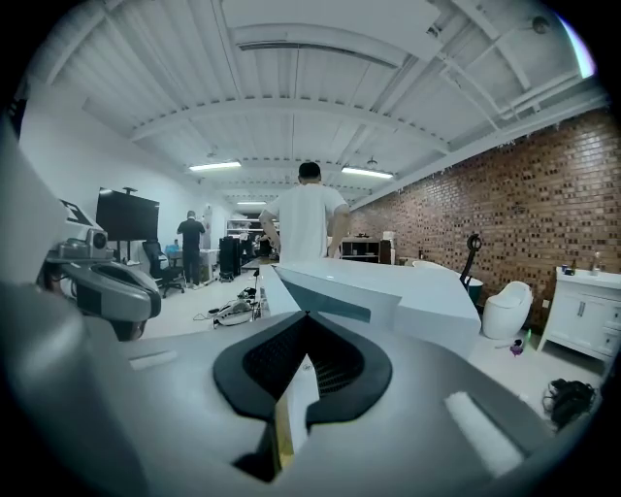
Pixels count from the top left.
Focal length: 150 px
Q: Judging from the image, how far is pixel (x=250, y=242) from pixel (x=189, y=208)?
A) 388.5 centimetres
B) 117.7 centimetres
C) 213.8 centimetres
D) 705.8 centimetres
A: C) 213.8 centimetres
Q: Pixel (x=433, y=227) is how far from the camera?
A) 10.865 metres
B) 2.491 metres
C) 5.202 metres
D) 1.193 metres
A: B) 2.491 metres
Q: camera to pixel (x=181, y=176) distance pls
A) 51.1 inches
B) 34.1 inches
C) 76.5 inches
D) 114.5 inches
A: D) 114.5 inches
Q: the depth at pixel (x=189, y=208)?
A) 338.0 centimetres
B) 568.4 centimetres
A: A) 338.0 centimetres
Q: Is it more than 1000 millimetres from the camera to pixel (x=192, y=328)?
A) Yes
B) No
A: A) Yes
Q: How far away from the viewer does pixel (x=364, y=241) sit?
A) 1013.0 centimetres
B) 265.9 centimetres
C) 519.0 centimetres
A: B) 265.9 centimetres
